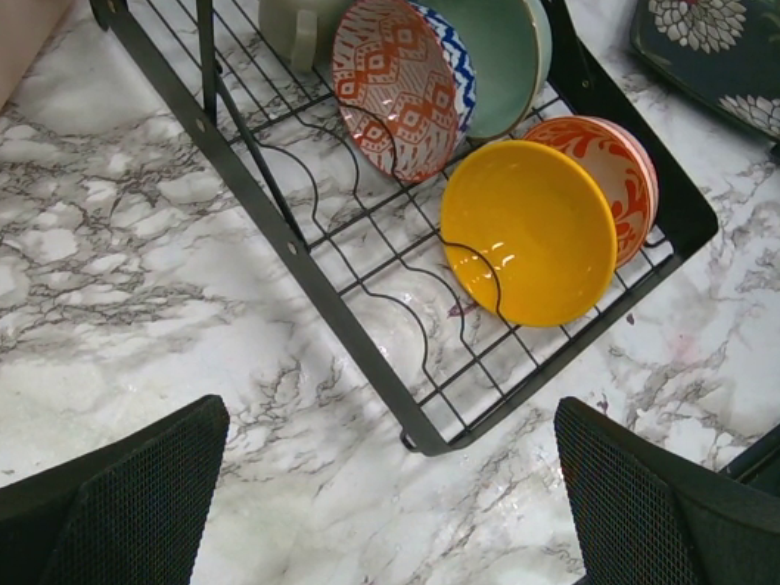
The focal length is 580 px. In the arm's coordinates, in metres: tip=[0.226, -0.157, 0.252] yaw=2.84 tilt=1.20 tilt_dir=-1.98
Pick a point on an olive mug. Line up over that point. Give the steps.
Olive mug: at (301, 6)
Going straight down, the gripper lands at: (307, 475)
Gap right in the image ≈ -0.027 m
Gap up in the image ≈ 0.292 m
Image right, in the arm's axes = (cos(yaw), sin(yaw)) = (cos(2.84), sin(2.84)) = (-0.955, 0.297)
Image up, in the arm's axes = (-sin(yaw), cos(yaw)) = (-0.297, -0.955)
Move = gap right × image right + gap up × image up = -0.027 × (-0.955, 0.297) + 0.292 × (-0.297, -0.955) = (-0.061, -0.287) m
New position = tip + move = (0.226, -0.157) + (-0.061, -0.287) = (0.165, -0.444) m
Length of the move = √((-0.061)² + (-0.287)²) = 0.293 m
Lined up already (within 0.02 m)? 0.293 ≥ 0.02, so no
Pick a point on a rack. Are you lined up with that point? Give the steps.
Rack: at (325, 279)
Going straight down, the gripper lands at: (307, 475)
Gap right in the image ≈ -0.002 m
Gap up in the image ≈ 0.102 m
Image right, in the arm's axes = (cos(yaw), sin(yaw)) = (cos(2.84), sin(2.84)) = (-0.955, 0.297)
Image up, in the arm's axes = (-sin(yaw), cos(yaw)) = (-0.297, -0.955)
Move = gap right × image right + gap up × image up = -0.002 × (-0.955, 0.297) + 0.102 × (-0.297, -0.955) = (-0.028, -0.098) m
New position = tip + move = (0.226, -0.157) + (-0.028, -0.098) = (0.198, -0.255) m
Length of the move = √((-0.028)² + (-0.098)²) = 0.102 m
Lined up (within 0.02 m)? 0.102 ≥ 0.02, so no
